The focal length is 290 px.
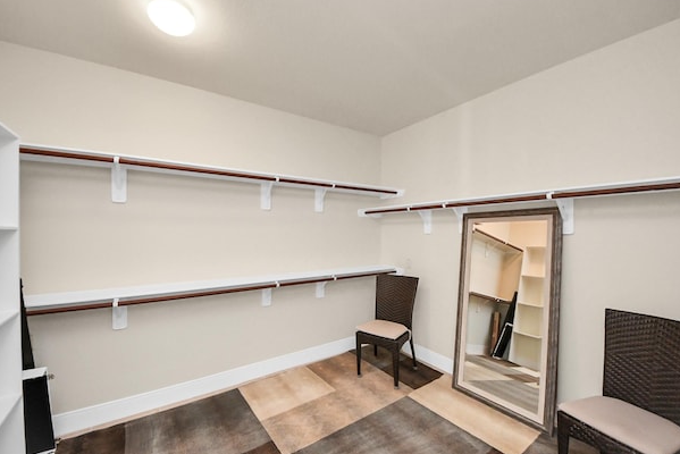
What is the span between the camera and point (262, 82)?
7.28 feet

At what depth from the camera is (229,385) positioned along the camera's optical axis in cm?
238

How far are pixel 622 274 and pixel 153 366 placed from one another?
10.4ft

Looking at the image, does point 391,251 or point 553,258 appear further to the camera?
point 391,251

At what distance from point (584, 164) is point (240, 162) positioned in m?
2.55

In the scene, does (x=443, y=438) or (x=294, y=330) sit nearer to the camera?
(x=443, y=438)

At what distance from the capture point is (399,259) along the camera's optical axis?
3165mm

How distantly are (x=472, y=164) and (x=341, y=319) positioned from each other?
2000mm

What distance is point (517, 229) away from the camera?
7.14 feet

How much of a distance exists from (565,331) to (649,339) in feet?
1.48

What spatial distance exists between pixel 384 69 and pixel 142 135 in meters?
1.81

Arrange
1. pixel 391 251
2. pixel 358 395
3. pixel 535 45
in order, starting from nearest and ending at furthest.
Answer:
pixel 535 45 → pixel 358 395 → pixel 391 251

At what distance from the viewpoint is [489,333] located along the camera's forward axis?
2291 mm

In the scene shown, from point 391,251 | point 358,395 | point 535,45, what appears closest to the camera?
point 535,45

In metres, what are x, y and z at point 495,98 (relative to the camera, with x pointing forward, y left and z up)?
(2.35, -1.26, 1.04)

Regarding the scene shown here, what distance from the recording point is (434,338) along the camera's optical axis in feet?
9.12

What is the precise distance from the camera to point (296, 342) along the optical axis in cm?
278

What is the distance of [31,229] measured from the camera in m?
1.78

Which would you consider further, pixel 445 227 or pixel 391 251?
pixel 391 251

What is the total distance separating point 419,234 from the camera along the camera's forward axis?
2954 mm

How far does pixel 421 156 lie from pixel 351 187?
2.65ft

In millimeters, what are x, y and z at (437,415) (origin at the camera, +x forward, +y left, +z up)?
(2033, -697, -1352)

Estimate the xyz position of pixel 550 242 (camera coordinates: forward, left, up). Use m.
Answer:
(1.98, -1.44, -0.11)
